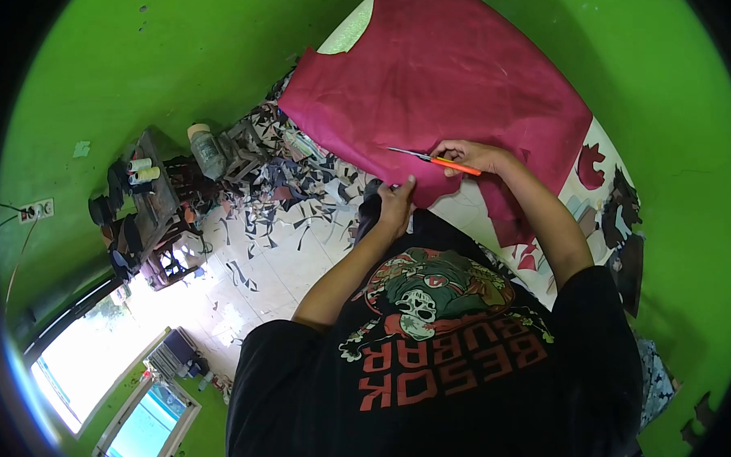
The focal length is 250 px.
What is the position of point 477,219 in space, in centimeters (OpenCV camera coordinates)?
(29.7, -2.4, 61.9)

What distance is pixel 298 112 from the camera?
582 millimetres

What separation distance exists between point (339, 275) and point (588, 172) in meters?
0.789

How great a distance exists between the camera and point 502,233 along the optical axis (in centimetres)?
61.4

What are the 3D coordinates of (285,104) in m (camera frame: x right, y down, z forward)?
(-0.216, -0.326, 0.579)

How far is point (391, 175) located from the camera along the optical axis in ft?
1.879

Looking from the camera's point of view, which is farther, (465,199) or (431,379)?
(465,199)

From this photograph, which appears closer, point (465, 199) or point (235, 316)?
point (465, 199)

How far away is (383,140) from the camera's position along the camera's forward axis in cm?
55.0

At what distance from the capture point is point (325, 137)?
1.950 ft

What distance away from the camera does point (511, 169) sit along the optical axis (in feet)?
1.297

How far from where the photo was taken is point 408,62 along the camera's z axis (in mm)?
526

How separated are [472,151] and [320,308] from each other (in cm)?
40.9

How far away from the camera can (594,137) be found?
0.499 meters

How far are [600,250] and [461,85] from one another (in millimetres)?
710

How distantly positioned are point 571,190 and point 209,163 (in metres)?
1.319

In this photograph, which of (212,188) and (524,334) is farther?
(212,188)

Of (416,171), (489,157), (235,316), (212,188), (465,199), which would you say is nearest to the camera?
(489,157)

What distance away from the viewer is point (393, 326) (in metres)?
0.256

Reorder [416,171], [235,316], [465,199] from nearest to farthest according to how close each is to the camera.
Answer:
[416,171] → [465,199] → [235,316]

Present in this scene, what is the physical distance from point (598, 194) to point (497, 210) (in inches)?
16.37

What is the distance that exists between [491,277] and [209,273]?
1941mm

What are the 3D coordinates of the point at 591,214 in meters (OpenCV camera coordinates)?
(0.734, -0.047, 0.564)
